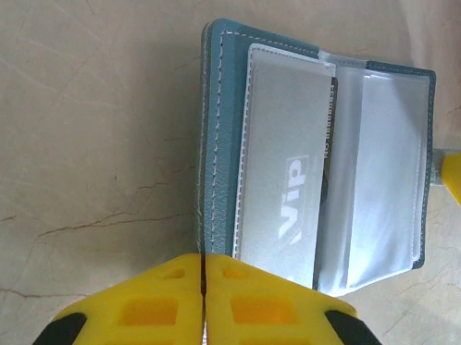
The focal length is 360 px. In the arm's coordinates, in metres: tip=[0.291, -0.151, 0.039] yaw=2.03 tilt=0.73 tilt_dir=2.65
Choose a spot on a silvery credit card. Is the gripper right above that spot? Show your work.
Silvery credit card: pixel (289, 93)
Going straight down, the gripper lands at: (160, 250)
Offset right in the picture ≈ 0.035 m
Offset up in the picture ≈ 0.048 m
Picture right, in the arm's axes = (cos(yaw), sin(yaw)) = (cos(2.03), sin(2.03)) = (-0.443, 0.896)
Picture up, in the arm's axes = (-sin(yaw), cos(yaw)) = (-0.896, -0.443)
Move = offset right × picture right + offset up × picture up = 0.035 × (-0.443, 0.896) + 0.048 × (-0.896, -0.443) = (-0.059, 0.010) m
Goal = tip + move = (0.291, -0.151) + (-0.059, 0.010) = (0.232, -0.141) m
Length of the move = √((-0.059)² + 0.010²) = 0.060 m
Lined up (within 0.02 m)? 0.060 ≥ 0.02, so no
